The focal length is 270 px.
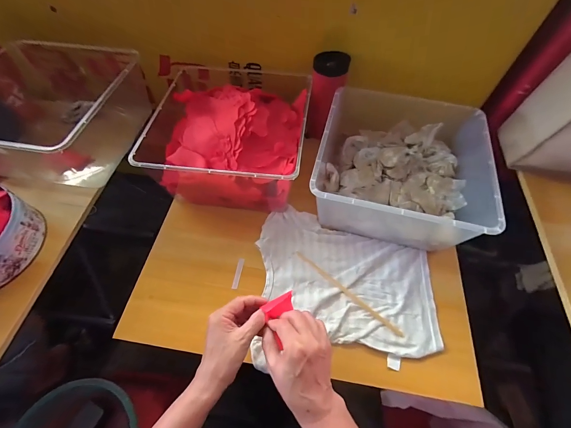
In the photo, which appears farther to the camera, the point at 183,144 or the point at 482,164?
the point at 183,144

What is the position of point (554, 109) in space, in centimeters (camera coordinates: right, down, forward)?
(50.4, -19.6, 50.7)

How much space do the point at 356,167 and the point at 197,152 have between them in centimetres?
33.9

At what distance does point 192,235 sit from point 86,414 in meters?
0.41

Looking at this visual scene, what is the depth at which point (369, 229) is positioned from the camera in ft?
1.73

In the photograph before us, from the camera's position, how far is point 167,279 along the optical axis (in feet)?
1.83

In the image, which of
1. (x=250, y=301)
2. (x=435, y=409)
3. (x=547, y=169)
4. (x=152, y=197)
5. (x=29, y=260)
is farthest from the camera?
(x=152, y=197)

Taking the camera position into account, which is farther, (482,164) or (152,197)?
(152,197)

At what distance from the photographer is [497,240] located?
3.304ft

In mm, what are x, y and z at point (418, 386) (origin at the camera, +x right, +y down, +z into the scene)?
(209, 271, 425)

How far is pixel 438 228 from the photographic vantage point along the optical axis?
1.593 ft

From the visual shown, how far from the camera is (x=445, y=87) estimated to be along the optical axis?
76.6 centimetres

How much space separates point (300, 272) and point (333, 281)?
2.45 inches

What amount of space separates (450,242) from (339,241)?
195 millimetres

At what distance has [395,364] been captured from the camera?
43.5cm

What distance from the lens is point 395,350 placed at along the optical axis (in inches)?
17.40

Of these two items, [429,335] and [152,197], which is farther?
[152,197]

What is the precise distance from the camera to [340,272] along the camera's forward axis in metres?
0.51

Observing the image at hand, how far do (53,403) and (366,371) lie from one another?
0.59 m

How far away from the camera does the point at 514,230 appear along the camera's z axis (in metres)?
0.96

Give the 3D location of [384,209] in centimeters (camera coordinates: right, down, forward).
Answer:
(15.5, -0.7, 42.4)

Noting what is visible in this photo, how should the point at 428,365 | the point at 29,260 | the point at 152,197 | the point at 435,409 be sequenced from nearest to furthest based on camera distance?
the point at 428,365 < the point at 29,260 < the point at 435,409 < the point at 152,197

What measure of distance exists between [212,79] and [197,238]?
1.304ft
